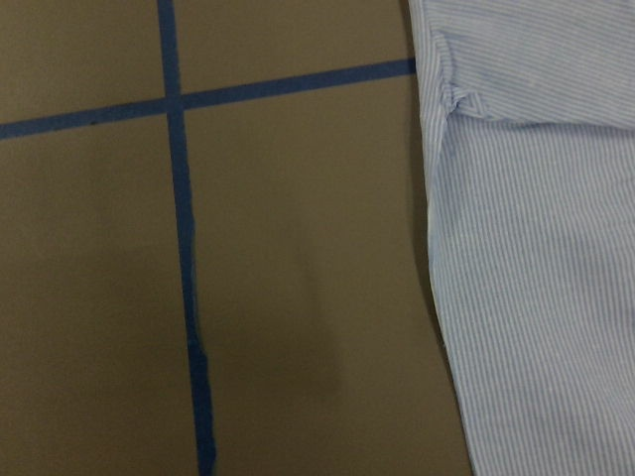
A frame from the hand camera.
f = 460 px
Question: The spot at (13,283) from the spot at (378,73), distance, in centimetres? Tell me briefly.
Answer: It's about 23.1 cm.

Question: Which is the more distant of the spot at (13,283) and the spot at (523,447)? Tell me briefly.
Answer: The spot at (13,283) sits farther back.

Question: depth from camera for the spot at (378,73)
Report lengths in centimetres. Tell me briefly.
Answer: Maybe 25.8 cm.

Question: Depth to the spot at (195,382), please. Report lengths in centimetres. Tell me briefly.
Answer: Around 23.3 cm.

